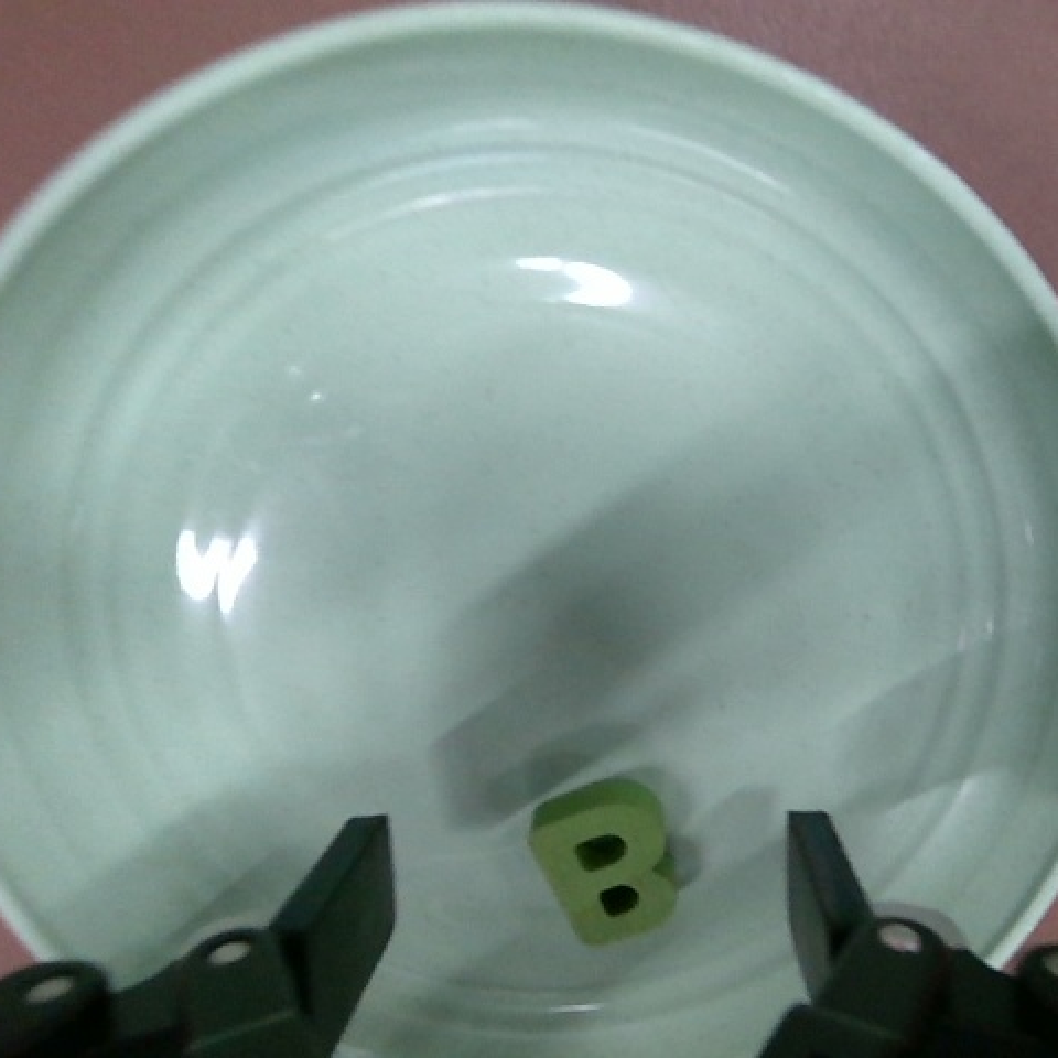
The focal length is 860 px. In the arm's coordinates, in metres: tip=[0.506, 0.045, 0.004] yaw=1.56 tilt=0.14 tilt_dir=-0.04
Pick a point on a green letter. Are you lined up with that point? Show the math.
Green letter: at (598, 836)
Going straight down, the gripper lands at: (587, 843)
Gap right in the picture ~ 0.002 m
Gap up in the picture ~ 0.002 m
Picture right, in the arm's axes = (cos(yaw), sin(yaw)) = (cos(1.56), sin(1.56)) = (0.011, 1.000)
Picture up, in the arm's axes = (-sin(yaw), cos(yaw)) = (-1.000, 0.011)
Move = gap right * picture right + gap up * picture up = 0.002 * (0.011, 1.000) + 0.002 * (-1.000, 0.011) = (-0.002, 0.002) m
Target = tip + move = (0.506, 0.045) + (-0.002, 0.002) = (0.504, 0.047) m
Length of the move = sqrt((-0.002)**2 + 0.002**2) = 0.003 m
Lined up (within 0.02 m)? 0.003 < 0.02, so yes
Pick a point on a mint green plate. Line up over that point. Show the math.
Mint green plate: at (490, 408)
Going straight down, the gripper lands at: (587, 843)
Gap right in the picture ~ -0.014 m
Gap up in the picture ~ 0.083 m
Picture right, in the arm's axes = (cos(yaw), sin(yaw)) = (cos(1.56), sin(1.56)) = (0.011, 1.000)
Picture up, in the arm's axes = (-sin(yaw), cos(yaw)) = (-1.000, 0.011)
Move = gap right * picture right + gap up * picture up = -0.014 * (0.011, 1.000) + 0.083 * (-1.000, 0.011) = (-0.083, -0.013) m
Target = tip + move = (0.506, 0.045) + (-0.083, -0.013) = (0.423, 0.032) m
Length of the move = sqrt((-0.083)**2 + (-0.013)**2) = 0.084 m
Already lined up (within 0.02 m)? 0.084 >= 0.02, so no
